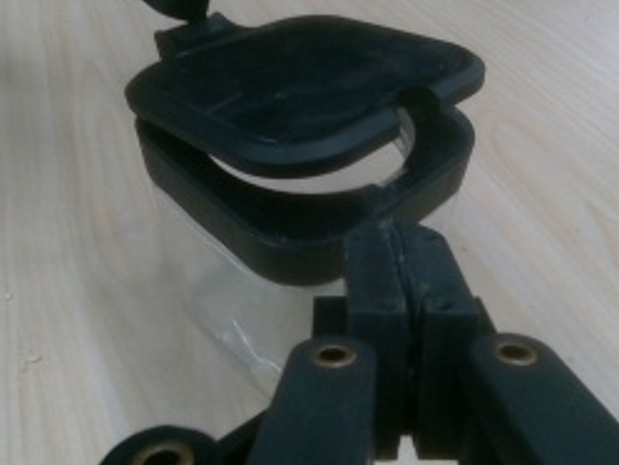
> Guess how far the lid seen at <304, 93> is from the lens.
about 13.8 centimetres
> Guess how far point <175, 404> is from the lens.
about 17.6 centimetres
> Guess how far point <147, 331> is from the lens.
about 19.4 centimetres
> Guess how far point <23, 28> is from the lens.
about 33.5 centimetres
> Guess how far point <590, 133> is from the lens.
about 28.6 centimetres
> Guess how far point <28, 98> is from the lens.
about 28.7 centimetres
